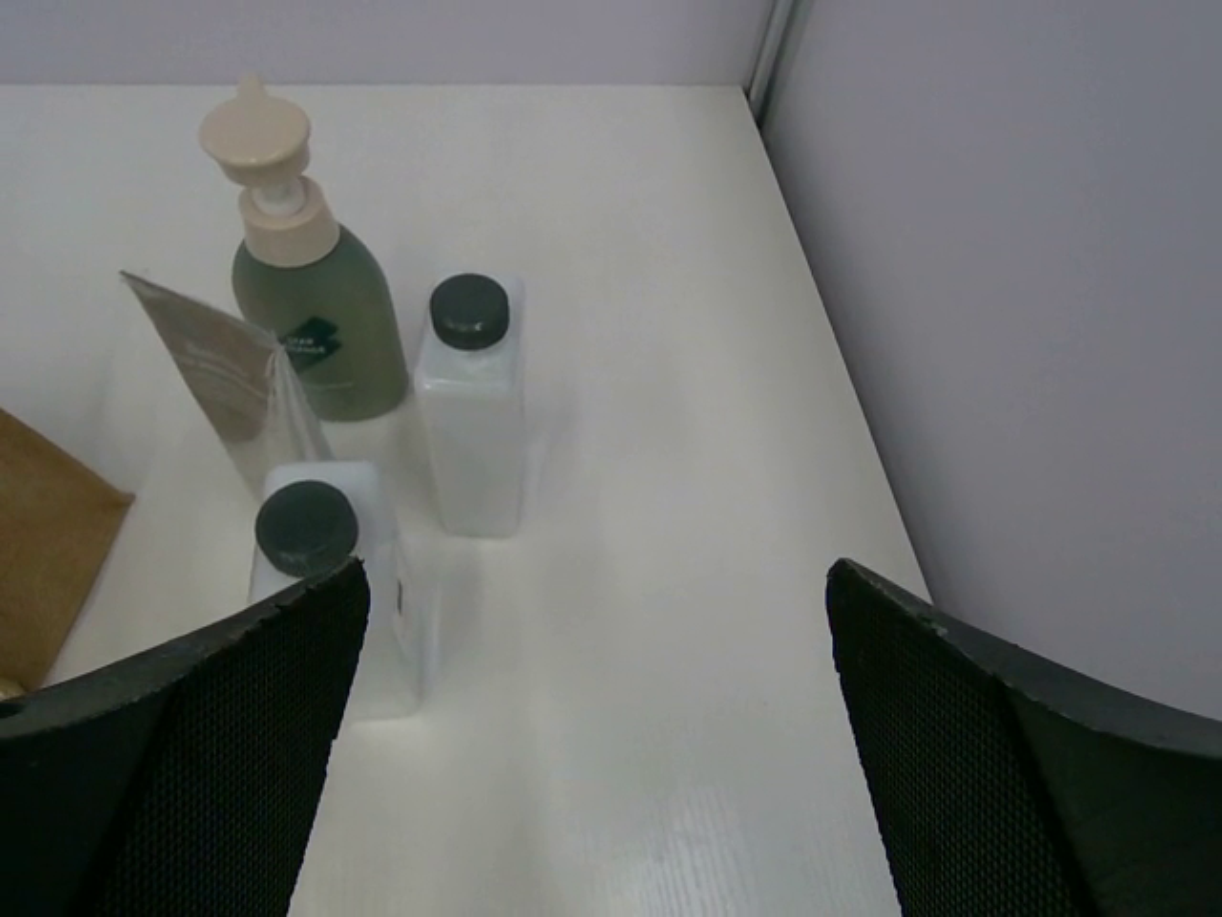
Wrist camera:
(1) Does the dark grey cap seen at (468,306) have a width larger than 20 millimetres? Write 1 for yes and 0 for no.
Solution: 1
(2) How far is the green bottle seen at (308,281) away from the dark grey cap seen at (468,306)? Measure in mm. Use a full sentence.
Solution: The distance of the green bottle seen at (308,281) from the dark grey cap seen at (468,306) is about 117 millimetres.
